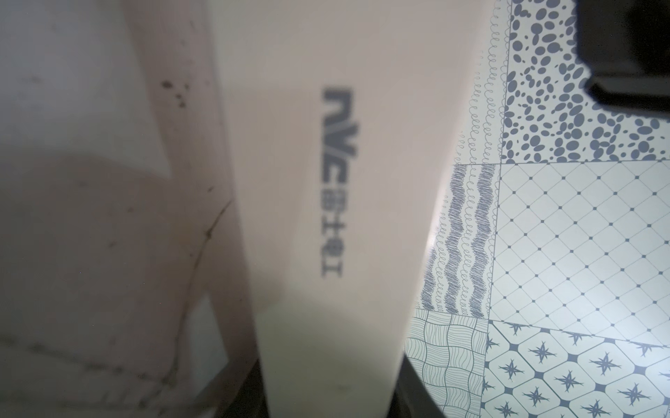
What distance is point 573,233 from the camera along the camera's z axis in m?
0.503

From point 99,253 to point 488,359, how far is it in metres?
0.799

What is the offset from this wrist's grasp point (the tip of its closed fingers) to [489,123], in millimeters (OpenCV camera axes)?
(356, -218, 427)

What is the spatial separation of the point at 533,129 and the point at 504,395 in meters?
0.617

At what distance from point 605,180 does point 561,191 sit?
7.1 centimetres

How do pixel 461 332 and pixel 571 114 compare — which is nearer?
pixel 571 114

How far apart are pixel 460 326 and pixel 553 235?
294 mm

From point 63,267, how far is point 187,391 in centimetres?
4.4

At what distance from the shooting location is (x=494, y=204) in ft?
1.777

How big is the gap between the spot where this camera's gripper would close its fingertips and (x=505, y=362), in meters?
0.732

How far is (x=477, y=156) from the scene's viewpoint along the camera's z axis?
53.9cm

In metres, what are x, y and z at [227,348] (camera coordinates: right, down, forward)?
(-0.032, 0.043, 0.075)

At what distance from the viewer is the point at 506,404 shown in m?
0.600

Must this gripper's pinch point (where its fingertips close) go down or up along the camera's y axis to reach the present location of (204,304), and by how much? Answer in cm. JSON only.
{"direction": "up", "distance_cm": 2.4}

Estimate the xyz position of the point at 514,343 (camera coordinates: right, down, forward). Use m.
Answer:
(0.450, 0.321, 0.571)

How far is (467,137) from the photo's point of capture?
540mm

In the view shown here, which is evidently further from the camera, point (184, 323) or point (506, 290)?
point (506, 290)

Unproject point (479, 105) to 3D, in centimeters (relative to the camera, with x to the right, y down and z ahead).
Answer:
(33.5, -20.5, 52.4)

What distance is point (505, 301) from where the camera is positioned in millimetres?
564

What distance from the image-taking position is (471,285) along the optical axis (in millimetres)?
583

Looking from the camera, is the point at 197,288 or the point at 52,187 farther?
the point at 197,288

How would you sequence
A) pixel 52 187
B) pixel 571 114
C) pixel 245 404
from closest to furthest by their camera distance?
1. pixel 52 187
2. pixel 245 404
3. pixel 571 114

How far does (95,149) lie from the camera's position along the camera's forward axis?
0.135ft

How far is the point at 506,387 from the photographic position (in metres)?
0.594

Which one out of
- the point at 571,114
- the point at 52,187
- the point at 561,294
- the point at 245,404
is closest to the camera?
the point at 52,187

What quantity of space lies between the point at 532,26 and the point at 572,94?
15.3 cm

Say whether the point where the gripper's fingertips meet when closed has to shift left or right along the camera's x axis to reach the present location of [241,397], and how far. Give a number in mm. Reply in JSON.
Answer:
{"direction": "left", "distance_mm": 22}
